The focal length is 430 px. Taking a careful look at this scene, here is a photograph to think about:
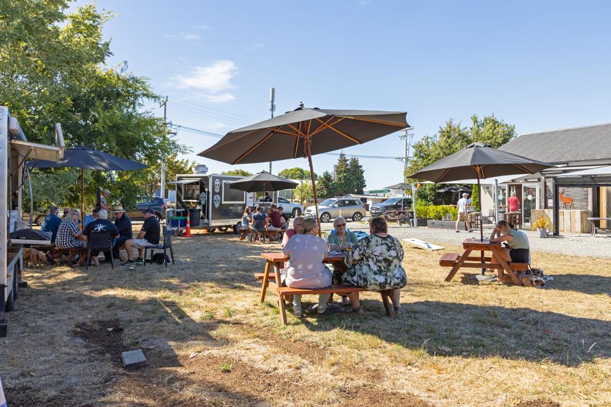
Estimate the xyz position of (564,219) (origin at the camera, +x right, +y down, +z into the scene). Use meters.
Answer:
(10.05, 0.64, 16.55)

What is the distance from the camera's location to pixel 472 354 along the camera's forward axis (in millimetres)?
3852

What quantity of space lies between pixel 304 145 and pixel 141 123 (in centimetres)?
1042

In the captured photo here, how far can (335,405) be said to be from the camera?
2.94 m

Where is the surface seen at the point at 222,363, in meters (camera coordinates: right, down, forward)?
(-0.71, 1.37, 3.68)

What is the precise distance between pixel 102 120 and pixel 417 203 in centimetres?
2067

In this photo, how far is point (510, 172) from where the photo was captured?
8.77 m

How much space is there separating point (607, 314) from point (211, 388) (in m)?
4.76

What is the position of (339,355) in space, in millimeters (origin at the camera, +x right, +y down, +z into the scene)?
(302, 1364, 3816)

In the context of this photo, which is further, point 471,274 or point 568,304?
point 471,274

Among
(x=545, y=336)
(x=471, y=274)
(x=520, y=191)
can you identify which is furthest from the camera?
(x=520, y=191)

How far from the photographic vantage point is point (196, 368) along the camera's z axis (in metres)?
3.55

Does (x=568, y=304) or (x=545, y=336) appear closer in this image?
(x=545, y=336)

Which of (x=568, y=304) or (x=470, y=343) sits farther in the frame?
(x=568, y=304)

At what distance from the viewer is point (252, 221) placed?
45.1 ft

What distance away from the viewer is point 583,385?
319cm

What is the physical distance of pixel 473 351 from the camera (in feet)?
12.9

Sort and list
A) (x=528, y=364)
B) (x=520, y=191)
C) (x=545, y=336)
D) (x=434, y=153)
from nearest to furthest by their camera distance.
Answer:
1. (x=528, y=364)
2. (x=545, y=336)
3. (x=520, y=191)
4. (x=434, y=153)

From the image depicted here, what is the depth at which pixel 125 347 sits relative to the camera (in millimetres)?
4141

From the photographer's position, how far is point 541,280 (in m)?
6.77

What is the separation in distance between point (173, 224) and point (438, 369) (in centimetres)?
1421

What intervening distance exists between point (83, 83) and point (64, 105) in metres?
1.18

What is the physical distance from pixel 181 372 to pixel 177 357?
0.38m
